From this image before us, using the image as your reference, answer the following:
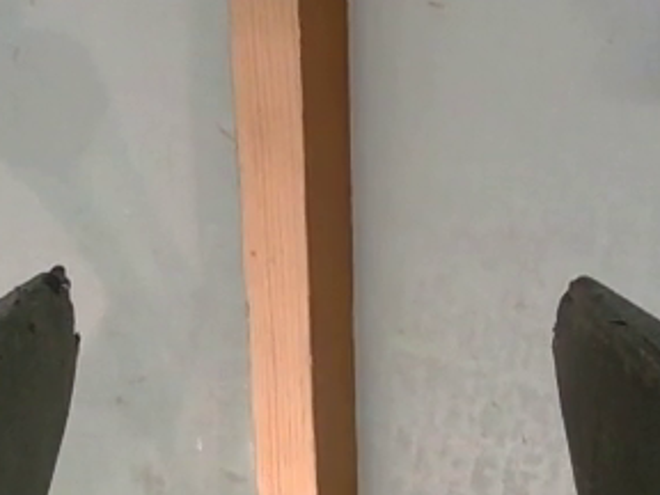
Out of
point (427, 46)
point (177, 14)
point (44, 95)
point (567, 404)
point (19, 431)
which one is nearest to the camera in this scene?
point (19, 431)

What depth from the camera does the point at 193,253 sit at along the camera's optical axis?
0.739 ft

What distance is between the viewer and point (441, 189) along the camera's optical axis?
0.193 meters

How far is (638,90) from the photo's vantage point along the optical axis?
17.0 centimetres

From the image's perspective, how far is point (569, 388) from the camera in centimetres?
14.2

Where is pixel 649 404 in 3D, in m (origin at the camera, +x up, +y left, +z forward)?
(-0.017, -0.035, 0.109)

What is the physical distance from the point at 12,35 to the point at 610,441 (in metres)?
0.168

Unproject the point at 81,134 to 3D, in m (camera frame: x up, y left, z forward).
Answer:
(0.027, 0.058, 0.229)

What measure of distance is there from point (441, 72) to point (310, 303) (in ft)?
0.175

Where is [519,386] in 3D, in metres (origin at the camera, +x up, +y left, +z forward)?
(-0.027, -0.038, 0.200)

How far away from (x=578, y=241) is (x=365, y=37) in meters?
0.056

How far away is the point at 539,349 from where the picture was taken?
19.5cm

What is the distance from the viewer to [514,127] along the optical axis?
182mm

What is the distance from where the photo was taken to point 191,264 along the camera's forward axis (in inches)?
8.93

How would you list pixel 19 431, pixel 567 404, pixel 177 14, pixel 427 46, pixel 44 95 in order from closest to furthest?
pixel 19 431 < pixel 567 404 < pixel 427 46 < pixel 177 14 < pixel 44 95

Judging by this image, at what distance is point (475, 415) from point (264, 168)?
2.64 inches

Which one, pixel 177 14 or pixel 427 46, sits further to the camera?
pixel 177 14

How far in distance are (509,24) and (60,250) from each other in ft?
0.417

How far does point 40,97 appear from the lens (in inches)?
9.06

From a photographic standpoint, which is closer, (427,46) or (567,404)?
(567,404)

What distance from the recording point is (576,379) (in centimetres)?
13.8

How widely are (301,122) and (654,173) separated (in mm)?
65

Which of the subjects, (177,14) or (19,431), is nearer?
(19,431)
